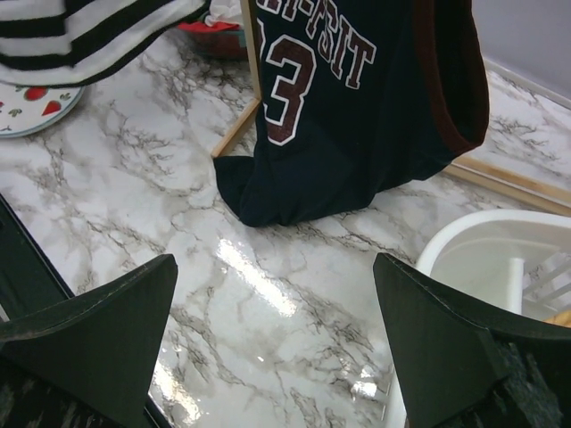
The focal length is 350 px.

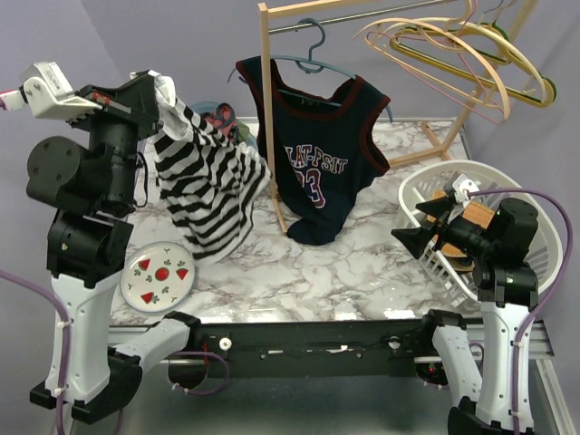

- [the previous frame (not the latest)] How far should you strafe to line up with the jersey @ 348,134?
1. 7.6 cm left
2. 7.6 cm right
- 2.
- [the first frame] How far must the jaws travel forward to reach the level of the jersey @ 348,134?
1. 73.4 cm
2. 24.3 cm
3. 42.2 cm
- 2.
